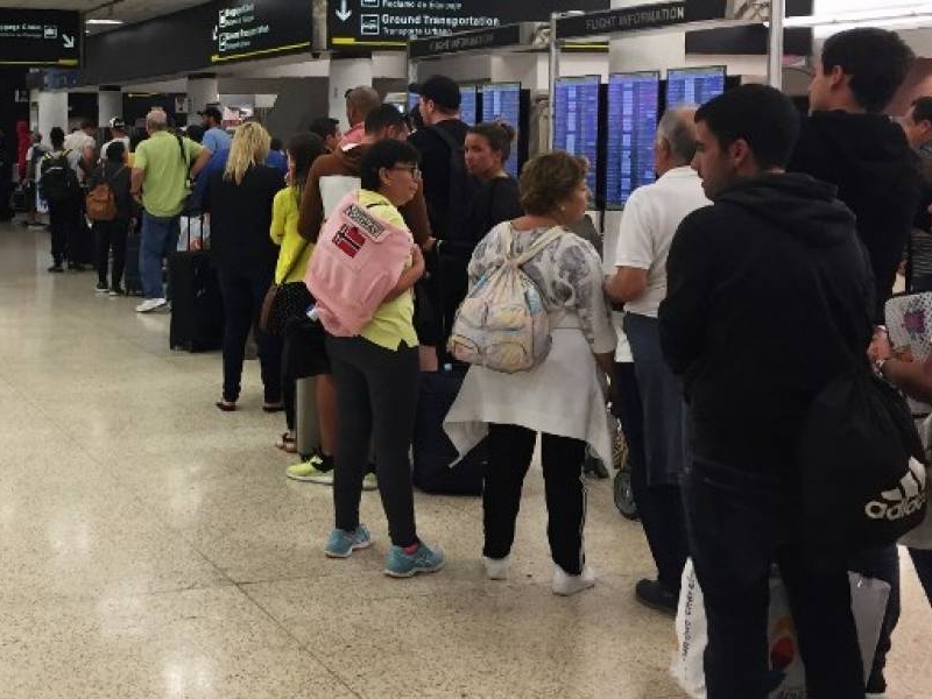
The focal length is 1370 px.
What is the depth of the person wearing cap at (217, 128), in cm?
1094.5
